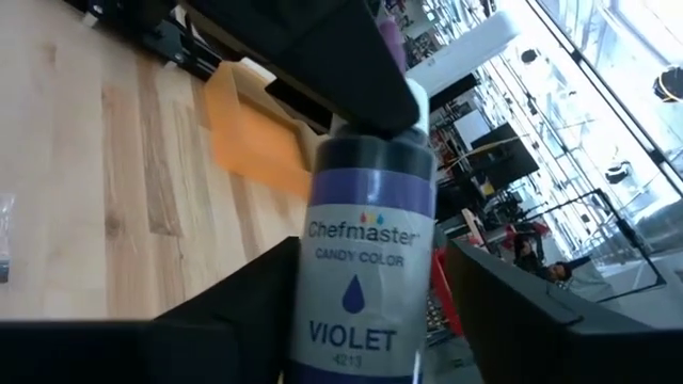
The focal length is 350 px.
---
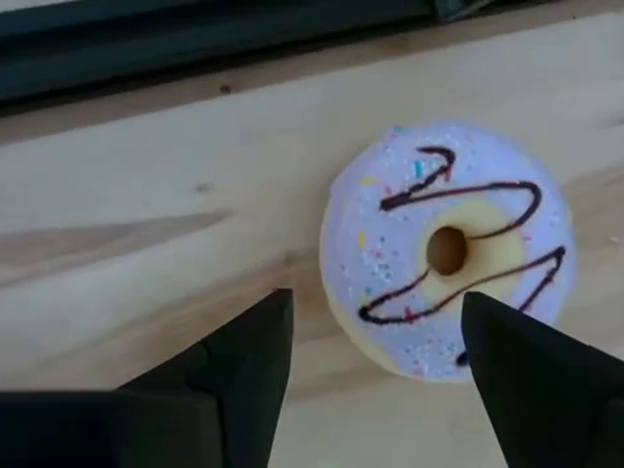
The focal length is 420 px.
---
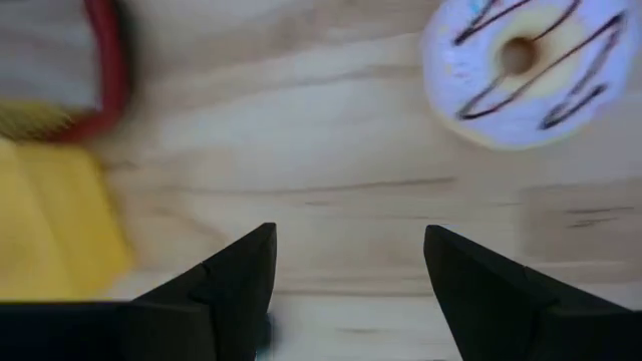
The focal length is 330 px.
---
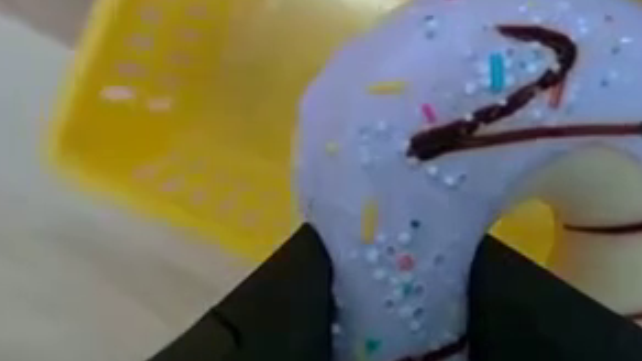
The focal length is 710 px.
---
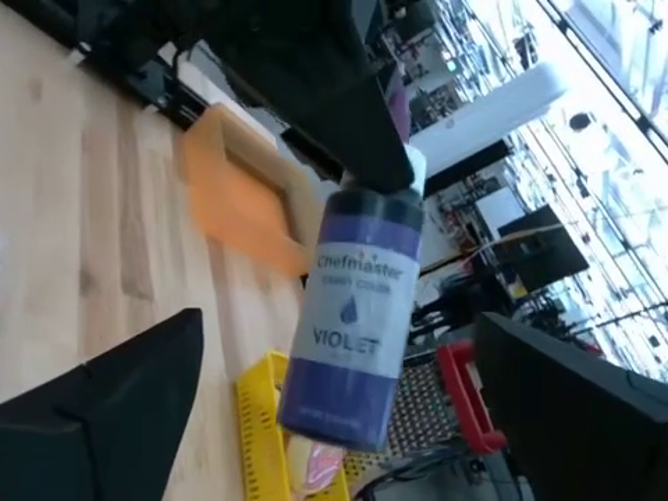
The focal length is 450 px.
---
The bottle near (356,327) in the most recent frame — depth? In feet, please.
0.4ft
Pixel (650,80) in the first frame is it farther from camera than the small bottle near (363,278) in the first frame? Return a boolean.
true
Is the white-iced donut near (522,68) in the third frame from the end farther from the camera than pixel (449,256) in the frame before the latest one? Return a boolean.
true
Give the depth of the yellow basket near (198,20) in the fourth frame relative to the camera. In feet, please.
0.6ft
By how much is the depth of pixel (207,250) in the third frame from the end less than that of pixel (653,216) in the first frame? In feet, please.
11.4ft
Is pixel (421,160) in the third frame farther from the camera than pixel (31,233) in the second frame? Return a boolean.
true
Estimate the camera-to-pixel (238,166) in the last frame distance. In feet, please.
2.4ft
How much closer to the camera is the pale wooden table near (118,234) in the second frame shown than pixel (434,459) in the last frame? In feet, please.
1.1ft
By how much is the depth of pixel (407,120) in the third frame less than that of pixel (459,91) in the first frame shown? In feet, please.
10.9ft
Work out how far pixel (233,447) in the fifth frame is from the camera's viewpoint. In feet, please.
1.4ft
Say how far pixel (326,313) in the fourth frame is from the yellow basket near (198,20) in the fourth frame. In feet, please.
0.4ft
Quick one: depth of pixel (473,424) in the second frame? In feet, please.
0.5ft
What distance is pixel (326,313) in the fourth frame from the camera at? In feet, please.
0.3ft
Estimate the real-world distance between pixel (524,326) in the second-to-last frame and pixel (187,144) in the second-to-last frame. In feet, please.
0.5ft
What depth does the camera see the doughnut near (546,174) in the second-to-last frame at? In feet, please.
0.3ft
